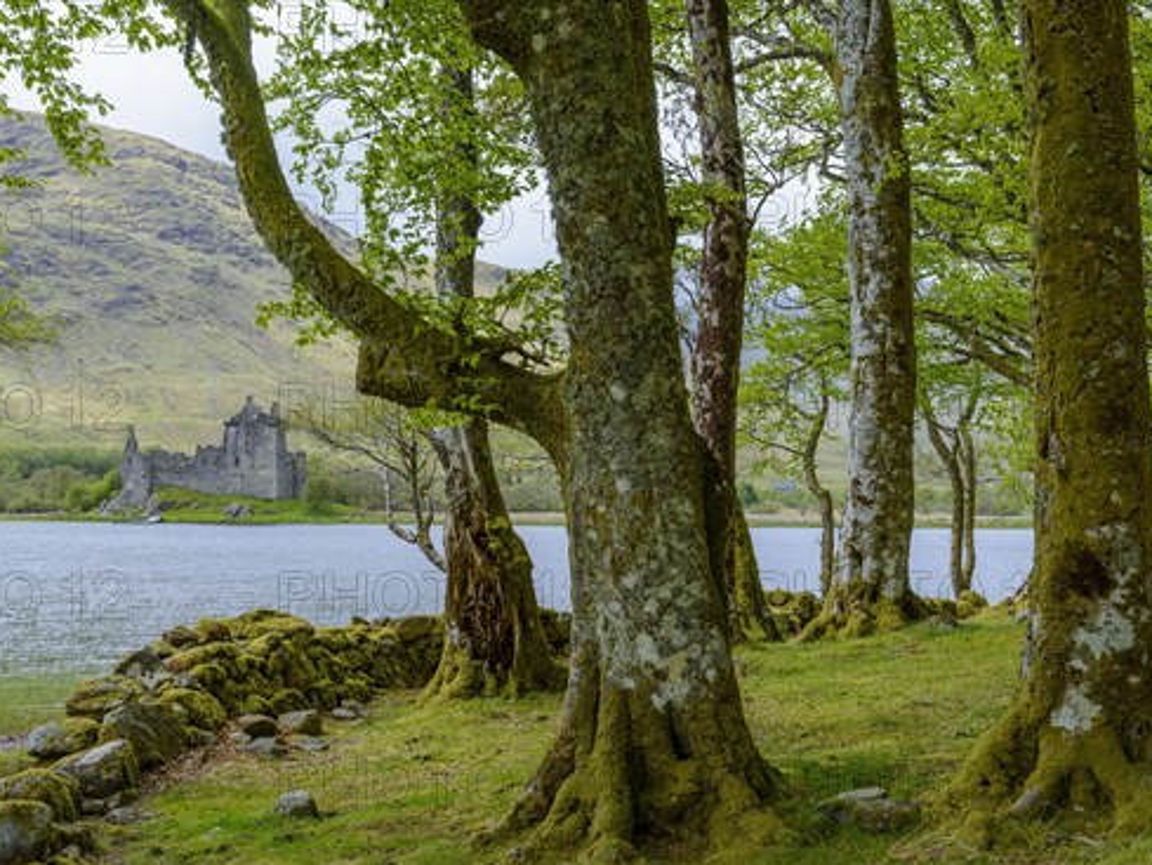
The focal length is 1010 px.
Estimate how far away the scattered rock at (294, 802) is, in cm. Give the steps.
Edge pixels: (274, 805), (318, 805)
Physical size ≈ 34.6 cm
Size in the image = 318 - 274 = 44 px
Depth = focal length × physical size / size in the image = 1010 × 34.6 / 44 = 794.2 cm
